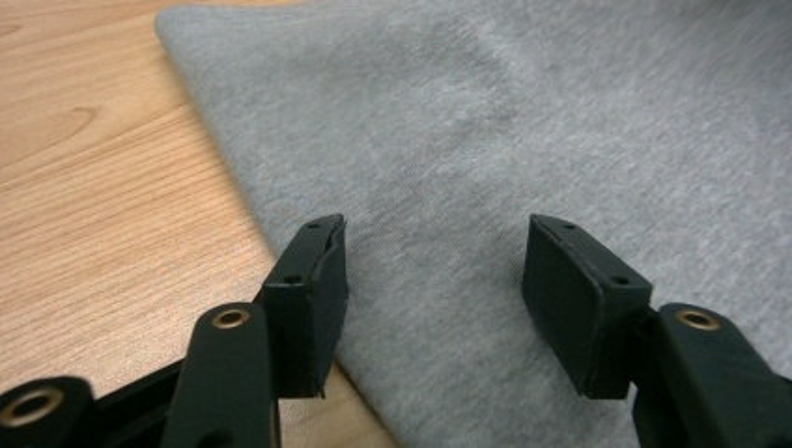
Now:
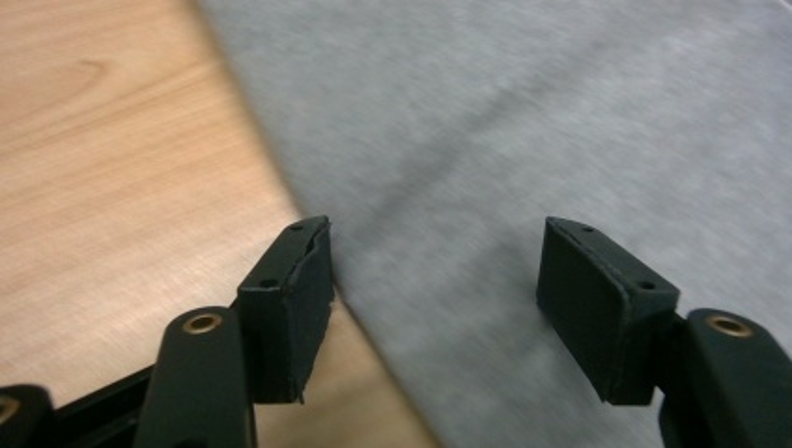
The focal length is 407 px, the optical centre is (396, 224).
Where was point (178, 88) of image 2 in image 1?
[162, 127]
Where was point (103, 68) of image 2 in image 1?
[95, 113]
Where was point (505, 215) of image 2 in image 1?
[475, 228]
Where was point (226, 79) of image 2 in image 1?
[207, 117]
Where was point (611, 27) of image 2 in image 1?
[574, 50]
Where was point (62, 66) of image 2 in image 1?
[58, 114]
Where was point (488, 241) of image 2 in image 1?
[458, 254]
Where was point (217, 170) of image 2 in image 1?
[194, 199]
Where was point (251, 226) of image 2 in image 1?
[224, 250]
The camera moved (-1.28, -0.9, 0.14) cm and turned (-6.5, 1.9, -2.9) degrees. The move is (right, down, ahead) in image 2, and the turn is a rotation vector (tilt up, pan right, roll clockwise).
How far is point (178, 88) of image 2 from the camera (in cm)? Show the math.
Same point in image 1: (162, 127)
Lens distortion: small
With the camera's turn undone = (162, 127) rotated by (6.5, -1.9, 2.9) degrees = (141, 61)
Shift in x = 141 - 178 = -37 px
Pixels from centre = 141 - 396 = -255 px
Depth = (focal length × move right - pixels from centre × move ahead) / shift = (407 × (-1.28) - (-255) × 0.14) / (-37) = (-520.96 - (-35.7)) / (-37) = -485.26 / (-37) = 13.1 cm
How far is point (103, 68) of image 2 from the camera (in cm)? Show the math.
Same point in image 1: (95, 113)
Lens distortion: small
With the camera's turn undone = (95, 113) rotated by (6.5, -1.9, 2.9) degrees = (68, 41)
Shift in x = 68 - 103 = -35 px
Pixels from centre = 68 - 396 = -328 px
Depth = (focal length × move right - pixels from centre × move ahead) / shift = (407 × (-1.28) - (-328) × 0.14) / (-35) = (-520.96 - (-45.92)) / (-35) = -475.04 / (-35) = 13.6 cm
